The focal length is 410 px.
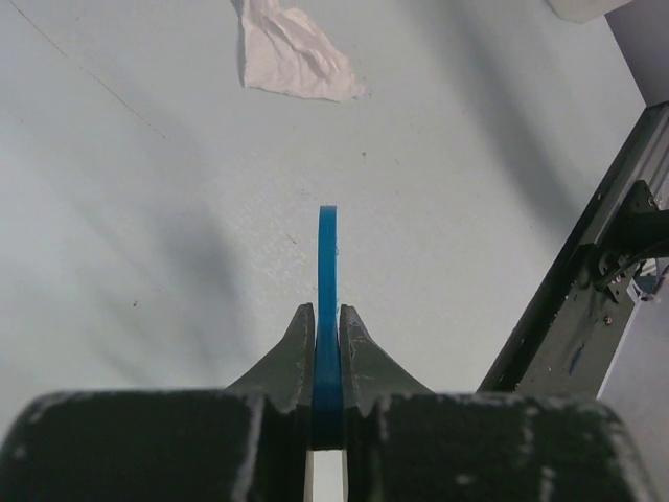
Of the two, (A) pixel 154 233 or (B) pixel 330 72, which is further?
(B) pixel 330 72

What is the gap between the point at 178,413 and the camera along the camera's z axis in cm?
3.3

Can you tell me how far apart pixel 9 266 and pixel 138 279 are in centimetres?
6.7

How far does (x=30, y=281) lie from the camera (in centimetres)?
23.0

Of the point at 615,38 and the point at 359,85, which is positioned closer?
the point at 359,85

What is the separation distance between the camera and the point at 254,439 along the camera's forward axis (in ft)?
0.112

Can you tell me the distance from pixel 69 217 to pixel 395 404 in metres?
0.271

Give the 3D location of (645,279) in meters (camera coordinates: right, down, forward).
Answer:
(0.447, 0.040, 0.584)

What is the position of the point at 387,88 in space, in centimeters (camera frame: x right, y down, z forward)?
(4.5, -15.3, 37.8)

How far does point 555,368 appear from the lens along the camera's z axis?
46.2 cm

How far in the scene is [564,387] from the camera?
466 mm

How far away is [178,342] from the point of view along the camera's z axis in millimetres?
267

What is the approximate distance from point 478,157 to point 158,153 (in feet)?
1.040

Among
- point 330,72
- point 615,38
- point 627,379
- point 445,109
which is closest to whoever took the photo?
point 330,72

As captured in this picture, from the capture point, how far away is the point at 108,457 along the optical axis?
0.031 m

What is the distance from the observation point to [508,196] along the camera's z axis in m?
0.453

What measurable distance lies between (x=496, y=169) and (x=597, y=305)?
23.4 cm

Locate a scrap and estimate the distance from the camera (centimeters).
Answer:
(293,58), 33.0 centimeters

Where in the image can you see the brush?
(327, 263)
